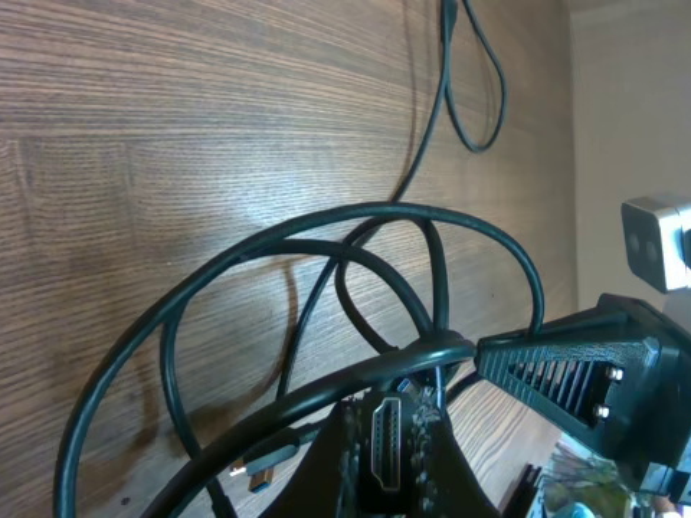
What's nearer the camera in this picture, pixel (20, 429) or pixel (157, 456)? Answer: pixel (20, 429)
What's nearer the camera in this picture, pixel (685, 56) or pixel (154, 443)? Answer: pixel (154, 443)
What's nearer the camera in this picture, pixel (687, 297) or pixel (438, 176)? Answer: pixel (687, 297)
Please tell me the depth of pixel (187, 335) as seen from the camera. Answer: 21.9 cm
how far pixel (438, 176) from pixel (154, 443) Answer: 30.8 cm
